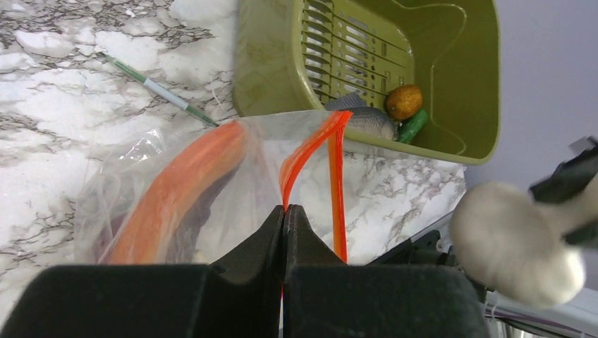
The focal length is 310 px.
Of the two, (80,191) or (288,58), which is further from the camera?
(80,191)

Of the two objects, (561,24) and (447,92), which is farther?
(561,24)

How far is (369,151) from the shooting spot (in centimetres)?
49.9

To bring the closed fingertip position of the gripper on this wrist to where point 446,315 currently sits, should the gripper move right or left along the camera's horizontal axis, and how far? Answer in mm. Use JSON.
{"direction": "right", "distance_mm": 22}

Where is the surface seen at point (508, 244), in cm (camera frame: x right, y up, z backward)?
(10.7, -3.7, -15.7)

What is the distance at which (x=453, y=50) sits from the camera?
0.510 metres

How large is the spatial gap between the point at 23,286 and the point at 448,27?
2.095 ft

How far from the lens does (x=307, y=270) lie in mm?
35

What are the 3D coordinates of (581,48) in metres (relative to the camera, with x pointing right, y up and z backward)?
(0.508, 0.227, -0.550)

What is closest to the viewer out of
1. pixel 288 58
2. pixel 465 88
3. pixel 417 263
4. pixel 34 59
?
pixel 288 58

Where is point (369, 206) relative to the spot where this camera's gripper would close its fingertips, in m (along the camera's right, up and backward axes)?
(0.123, -0.040, -0.376)

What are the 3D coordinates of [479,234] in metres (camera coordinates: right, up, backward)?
(0.098, -0.034, -0.168)

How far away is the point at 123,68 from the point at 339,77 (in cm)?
28.7

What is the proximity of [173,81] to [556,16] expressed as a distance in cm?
68.6

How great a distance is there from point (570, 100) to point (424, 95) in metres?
0.293

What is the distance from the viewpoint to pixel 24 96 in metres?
0.266

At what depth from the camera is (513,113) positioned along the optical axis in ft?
2.157

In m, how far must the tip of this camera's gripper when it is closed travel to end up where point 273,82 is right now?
0.163

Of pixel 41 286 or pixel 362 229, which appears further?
pixel 362 229

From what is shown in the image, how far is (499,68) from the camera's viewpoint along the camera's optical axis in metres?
0.460

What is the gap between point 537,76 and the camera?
0.608 meters

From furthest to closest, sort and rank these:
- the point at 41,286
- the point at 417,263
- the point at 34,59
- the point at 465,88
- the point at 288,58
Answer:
the point at 417,263, the point at 465,88, the point at 34,59, the point at 288,58, the point at 41,286

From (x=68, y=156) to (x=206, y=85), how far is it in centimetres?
15.9

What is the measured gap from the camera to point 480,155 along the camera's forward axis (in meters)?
0.439

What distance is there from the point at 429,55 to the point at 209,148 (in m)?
0.481

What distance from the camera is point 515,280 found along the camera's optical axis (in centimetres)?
14.9

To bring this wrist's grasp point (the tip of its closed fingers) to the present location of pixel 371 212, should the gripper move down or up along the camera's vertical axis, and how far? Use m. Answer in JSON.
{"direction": "down", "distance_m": 0.050}
